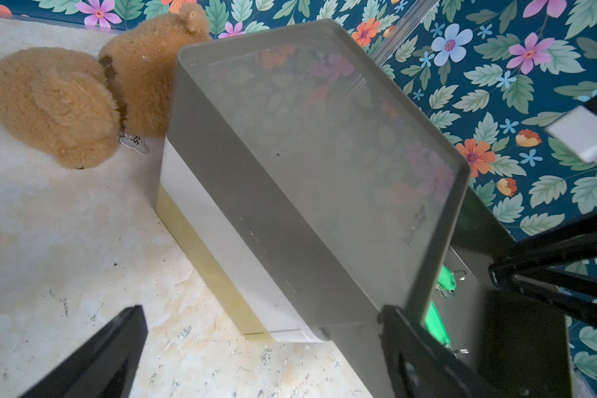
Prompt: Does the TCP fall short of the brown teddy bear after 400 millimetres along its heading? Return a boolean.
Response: False

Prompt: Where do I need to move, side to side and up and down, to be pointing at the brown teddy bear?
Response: Left by 176 millimetres, up by 48 millimetres

